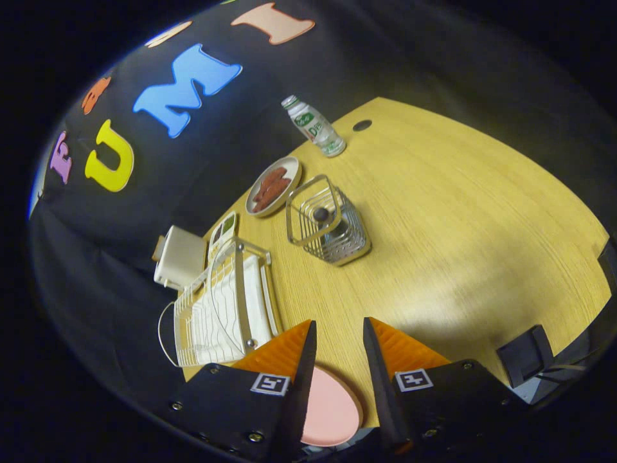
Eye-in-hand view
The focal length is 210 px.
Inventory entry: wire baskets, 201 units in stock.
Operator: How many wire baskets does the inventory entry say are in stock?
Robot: The entry says 201 units are in stock.
Operator: Determine whether the spot @ (321, 214) is positioned farther from the camera than the white dish rack @ (220, 312). Write 1 for yes and 0 for no.
Robot: 0
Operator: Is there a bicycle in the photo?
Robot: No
Operator: How far away does the spot @ (180, 257) sit from the point where this was shot? Report lengths in centimeters.
Robot: Approx. 58.6 centimetres
Operator: distance between the spot @ (180, 257) and the wooden table @ (474, 218)? Report lengths in centimeters.
Robot: Approx. 73.1 centimetres
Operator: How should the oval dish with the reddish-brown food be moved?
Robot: Keep it level so nothing spills
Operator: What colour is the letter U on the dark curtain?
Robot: Yellow
Operator: If I'm looking through this camera, how far away is the white bottle @ (313, 127)? Report lengths in centimeters.
Robot: Approx. 38.5 centimetres
